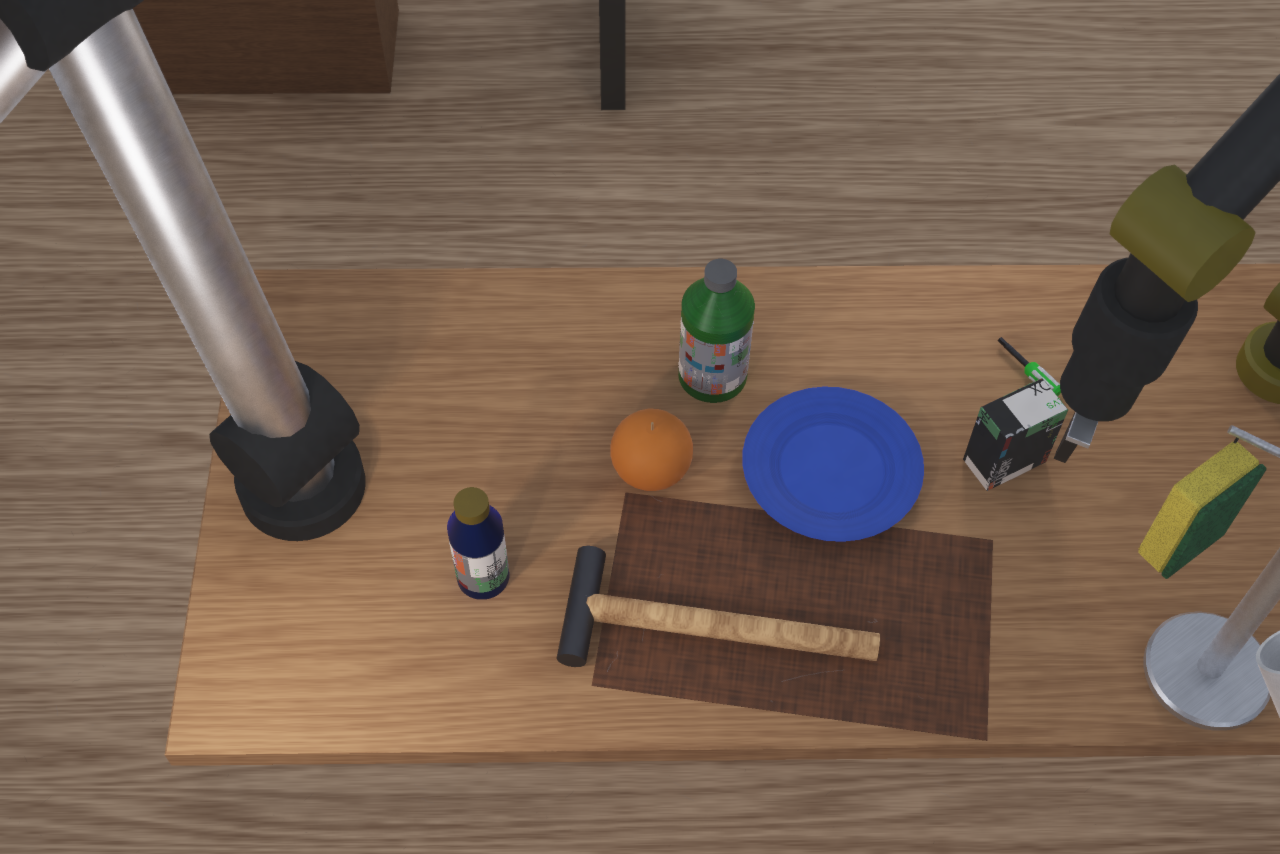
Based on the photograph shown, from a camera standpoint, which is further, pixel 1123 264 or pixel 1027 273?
pixel 1027 273

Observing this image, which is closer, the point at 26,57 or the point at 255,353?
the point at 26,57

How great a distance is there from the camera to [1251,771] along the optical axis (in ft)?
7.425

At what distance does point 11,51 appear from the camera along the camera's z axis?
1.062 meters

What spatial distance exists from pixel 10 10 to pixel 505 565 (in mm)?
638

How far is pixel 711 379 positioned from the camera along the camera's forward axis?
1.543 m

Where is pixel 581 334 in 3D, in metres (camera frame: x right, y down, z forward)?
(-0.060, -0.095, 1.622)

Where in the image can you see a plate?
(833, 464)

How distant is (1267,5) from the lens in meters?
3.118

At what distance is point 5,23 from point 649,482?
0.686 m

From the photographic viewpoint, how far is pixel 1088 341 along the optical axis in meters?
1.152

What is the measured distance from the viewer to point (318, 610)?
1451 mm

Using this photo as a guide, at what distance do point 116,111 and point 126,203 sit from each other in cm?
9.2

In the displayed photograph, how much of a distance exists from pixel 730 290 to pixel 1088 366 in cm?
39.7

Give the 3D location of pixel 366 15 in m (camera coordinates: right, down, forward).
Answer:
(-0.484, -0.728, 2.806)

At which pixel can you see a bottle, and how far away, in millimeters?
(478, 545), 1375 millimeters

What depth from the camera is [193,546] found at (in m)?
2.448

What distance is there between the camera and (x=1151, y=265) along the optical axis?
3.488ft

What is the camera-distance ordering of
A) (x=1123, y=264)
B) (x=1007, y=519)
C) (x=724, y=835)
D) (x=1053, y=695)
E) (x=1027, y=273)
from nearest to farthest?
(x=1123, y=264)
(x=1053, y=695)
(x=1007, y=519)
(x=1027, y=273)
(x=724, y=835)
